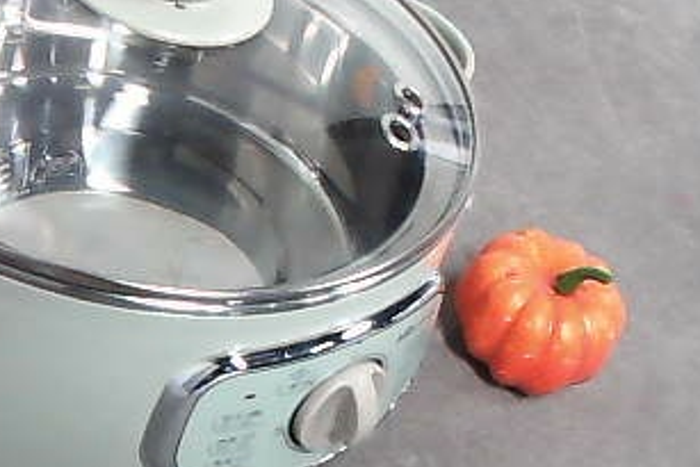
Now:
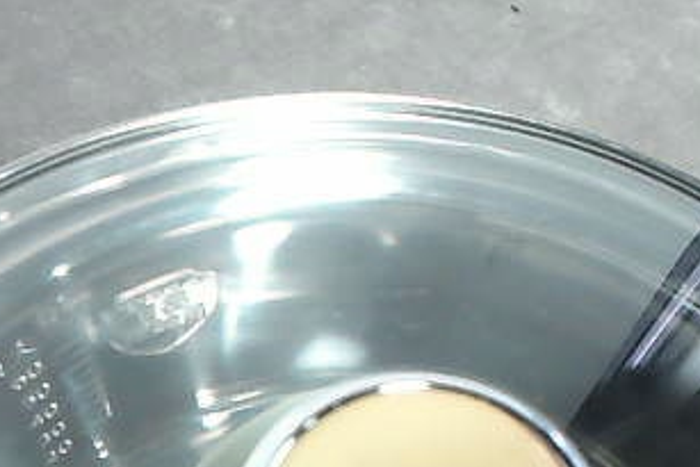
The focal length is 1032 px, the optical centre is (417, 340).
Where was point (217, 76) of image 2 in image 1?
out of view
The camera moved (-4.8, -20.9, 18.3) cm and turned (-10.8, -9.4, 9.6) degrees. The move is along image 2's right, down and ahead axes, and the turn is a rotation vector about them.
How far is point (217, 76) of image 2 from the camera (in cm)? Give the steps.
Same point in image 1: out of view, so can't triangulate
Depth ≈ 41.7 cm
